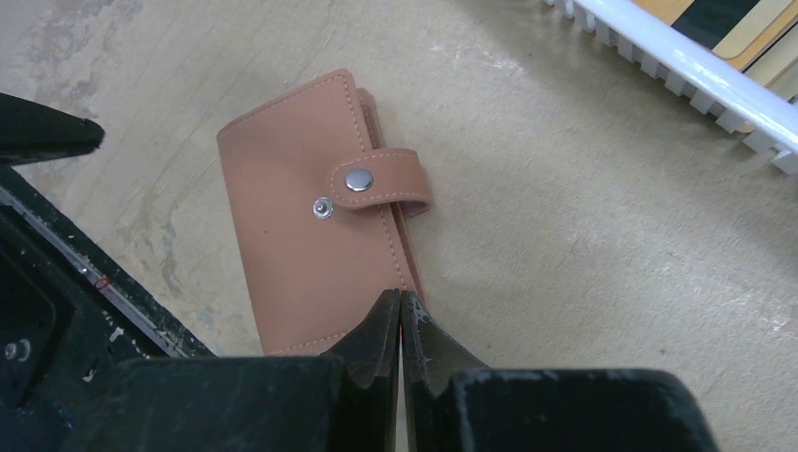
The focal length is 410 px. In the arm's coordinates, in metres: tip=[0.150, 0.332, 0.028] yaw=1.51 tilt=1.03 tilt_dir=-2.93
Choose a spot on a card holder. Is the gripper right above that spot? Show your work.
Card holder: at (327, 188)
Spot straight below the gripper: (419, 303)
Error right in the image ≈ -0.020 m
Error up in the image ≈ 0.041 m
Image right, in the arm's axes = (cos(yaw), sin(yaw)) = (cos(1.51), sin(1.51)) = (0.061, 0.998)
Image up, in the arm's axes = (-sin(yaw), cos(yaw)) = (-0.998, 0.061)
Move = error right * image right + error up * image up = -0.020 * (0.061, 0.998) + 0.041 * (-0.998, 0.061) = (-0.042, -0.017) m
New position = tip + move = (0.150, 0.332) + (-0.042, -0.017) = (0.108, 0.315) m
Distance to move = sqrt((-0.042)^2 + (-0.017)^2) = 0.045 m
Lined up (within 0.02 m)? 0.045 >= 0.02, so no
